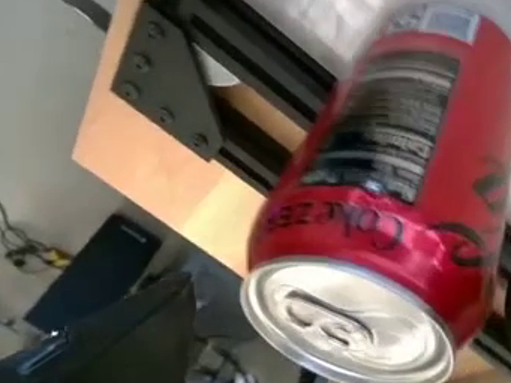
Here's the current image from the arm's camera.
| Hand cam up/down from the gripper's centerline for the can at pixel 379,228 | up |
